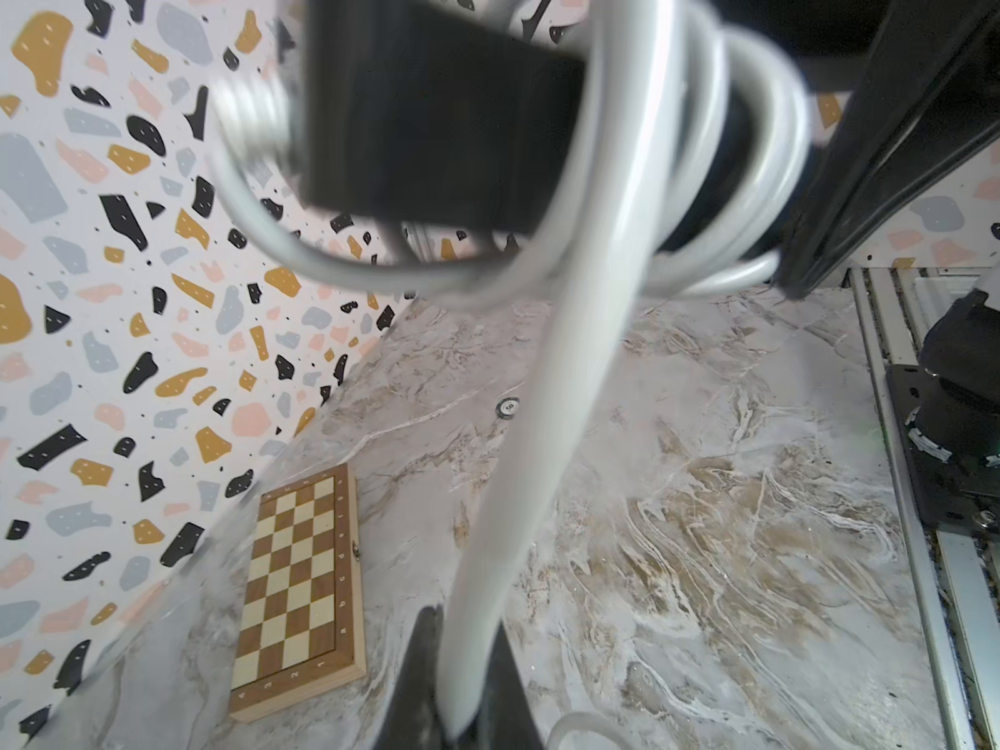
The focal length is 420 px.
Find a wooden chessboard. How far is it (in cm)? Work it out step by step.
Pixel: (297, 584)
Edges: (296, 482), (296, 703)
Size in pixels = 703 - 482 = 221 px
True size ~ 23.6 cm
Distance = focal length * true size / size in pixels = 420 * 23.6 / 221 = 44.9 cm
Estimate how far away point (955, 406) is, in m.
0.385
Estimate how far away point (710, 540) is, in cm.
40.7
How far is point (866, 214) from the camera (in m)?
0.112
